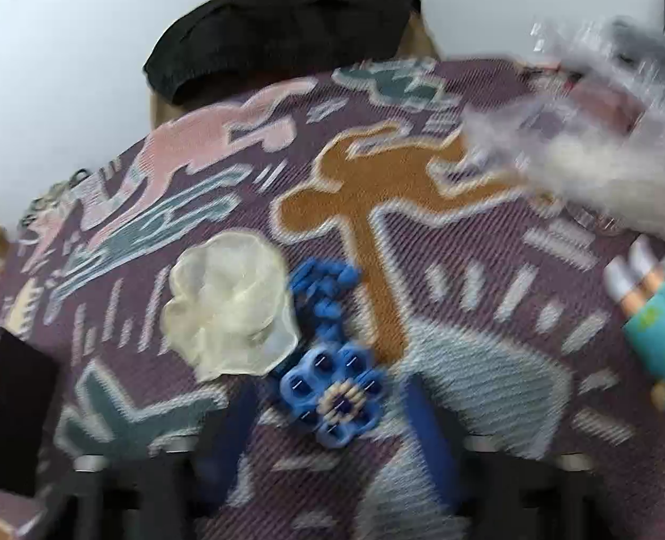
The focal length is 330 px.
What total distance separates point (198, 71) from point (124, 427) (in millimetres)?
493

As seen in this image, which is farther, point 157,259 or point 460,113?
point 460,113

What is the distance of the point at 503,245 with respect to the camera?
0.15m

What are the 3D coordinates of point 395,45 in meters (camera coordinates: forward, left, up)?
(0.416, -0.097, 0.353)

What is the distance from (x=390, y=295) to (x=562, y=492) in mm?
112

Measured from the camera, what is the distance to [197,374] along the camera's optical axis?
145 mm

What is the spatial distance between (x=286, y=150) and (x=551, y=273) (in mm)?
210

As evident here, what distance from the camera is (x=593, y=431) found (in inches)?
3.39

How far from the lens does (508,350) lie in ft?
0.39

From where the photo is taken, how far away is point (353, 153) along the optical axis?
224 mm

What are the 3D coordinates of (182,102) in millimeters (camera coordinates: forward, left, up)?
(451, 245, 284)

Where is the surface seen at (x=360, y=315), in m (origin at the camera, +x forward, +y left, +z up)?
(0.146, -0.013, -0.020)

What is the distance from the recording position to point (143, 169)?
1.016 ft

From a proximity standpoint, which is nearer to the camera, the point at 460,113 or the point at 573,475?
the point at 573,475

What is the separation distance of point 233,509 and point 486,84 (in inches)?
14.48

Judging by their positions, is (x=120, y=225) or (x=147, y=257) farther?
(x=120, y=225)

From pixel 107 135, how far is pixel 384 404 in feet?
6.12

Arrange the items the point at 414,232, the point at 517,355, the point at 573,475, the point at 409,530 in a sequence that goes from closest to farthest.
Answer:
the point at 573,475, the point at 409,530, the point at 517,355, the point at 414,232

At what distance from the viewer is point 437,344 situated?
5.05 inches

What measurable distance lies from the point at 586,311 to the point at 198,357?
0.606ft

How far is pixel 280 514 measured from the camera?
3.93 inches

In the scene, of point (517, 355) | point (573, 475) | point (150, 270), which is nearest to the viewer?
point (573, 475)

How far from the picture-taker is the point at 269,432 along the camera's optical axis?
0.12 metres
